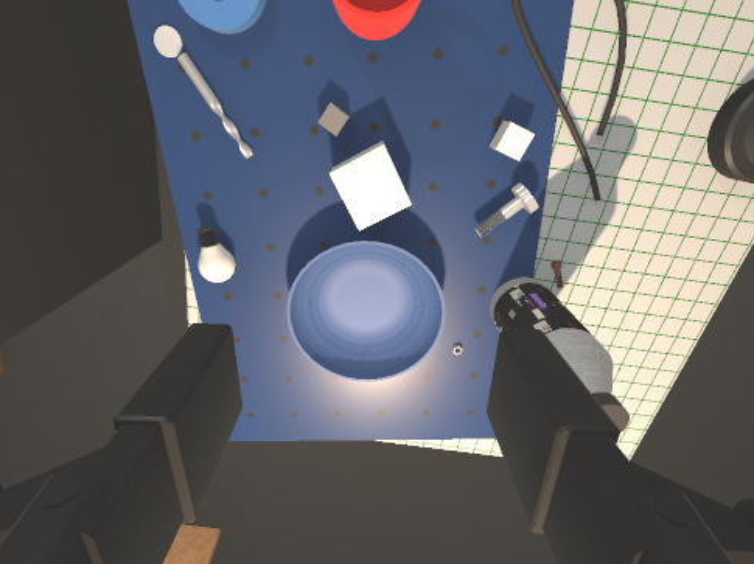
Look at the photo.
How far from the tips of my gripper is the block at (x=370, y=185), in m? Digits only. 0.277
How far from the tips of my gripper is the bowl at (x=366, y=311), in m? Digits only. 0.342
How far from the tips of my gripper is the bolt at (x=509, y=208), in m? Digits only. 0.323
How far from the tips of my gripper is the cube at (x=333, y=118), in m? Digits only. 0.301
How far from the tips of my gripper is the drill bit at (x=212, y=101), in m? Digits only. 0.340
How far from the tips of my gripper is the cube at (x=512, y=140), in m? Digits only. 0.316
You're trying to reach the bottle at (x=565, y=333). Move left or right? right
